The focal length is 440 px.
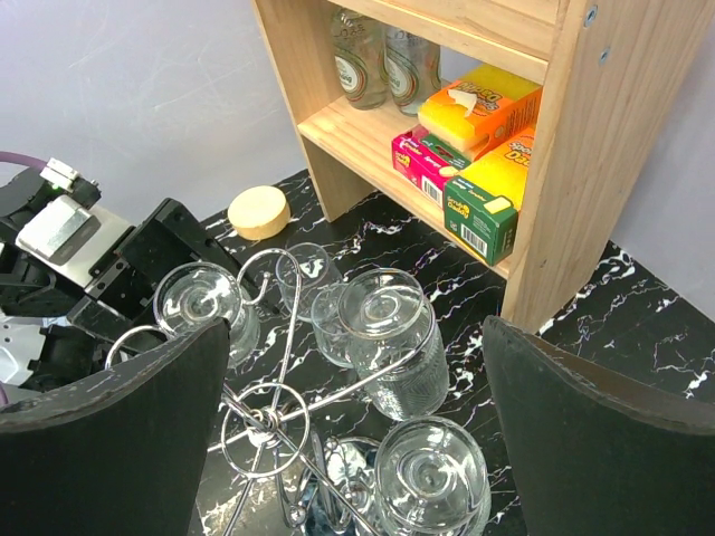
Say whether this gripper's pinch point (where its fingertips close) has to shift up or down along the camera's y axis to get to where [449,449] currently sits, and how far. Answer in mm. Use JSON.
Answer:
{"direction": "down", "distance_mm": 72}

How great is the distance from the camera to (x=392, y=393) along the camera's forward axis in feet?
1.011

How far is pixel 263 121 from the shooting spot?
2.697ft

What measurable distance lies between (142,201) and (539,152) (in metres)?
0.746

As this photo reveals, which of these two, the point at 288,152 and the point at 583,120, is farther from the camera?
the point at 288,152

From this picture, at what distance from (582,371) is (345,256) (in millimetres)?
657

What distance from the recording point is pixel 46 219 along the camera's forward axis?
0.287m

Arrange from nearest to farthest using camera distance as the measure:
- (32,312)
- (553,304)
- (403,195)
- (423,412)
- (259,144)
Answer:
(423,412) < (32,312) < (403,195) < (553,304) < (259,144)

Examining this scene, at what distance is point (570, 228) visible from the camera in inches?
16.58

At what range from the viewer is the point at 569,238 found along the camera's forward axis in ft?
1.442

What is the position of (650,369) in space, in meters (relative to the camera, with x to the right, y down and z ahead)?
(0.372, 0.124, 0.558)

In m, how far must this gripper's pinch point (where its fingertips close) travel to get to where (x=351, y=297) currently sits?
0.145

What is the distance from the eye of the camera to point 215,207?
0.900 m

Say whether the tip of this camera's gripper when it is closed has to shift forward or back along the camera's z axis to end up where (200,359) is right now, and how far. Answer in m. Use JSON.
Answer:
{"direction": "back", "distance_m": 0.027}

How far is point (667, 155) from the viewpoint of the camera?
20.27 inches

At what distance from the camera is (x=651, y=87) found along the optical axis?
34.1cm

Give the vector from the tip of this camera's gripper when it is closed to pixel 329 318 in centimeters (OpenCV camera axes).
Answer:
(-3.3, 3.0, 32.0)

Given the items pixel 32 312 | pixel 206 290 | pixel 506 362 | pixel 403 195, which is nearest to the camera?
pixel 506 362

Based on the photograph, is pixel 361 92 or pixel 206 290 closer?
pixel 206 290

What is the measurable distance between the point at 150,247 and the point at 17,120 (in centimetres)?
49.1

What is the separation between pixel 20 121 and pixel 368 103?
51.4cm

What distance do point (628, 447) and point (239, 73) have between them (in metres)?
0.807

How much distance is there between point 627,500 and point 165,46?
0.784m

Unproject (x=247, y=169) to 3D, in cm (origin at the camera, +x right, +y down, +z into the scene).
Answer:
(-23.0, -20.8, 87.6)

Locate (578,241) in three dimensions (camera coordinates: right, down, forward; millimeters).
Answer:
(234, -34, 472)

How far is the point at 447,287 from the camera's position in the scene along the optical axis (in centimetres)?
67.8
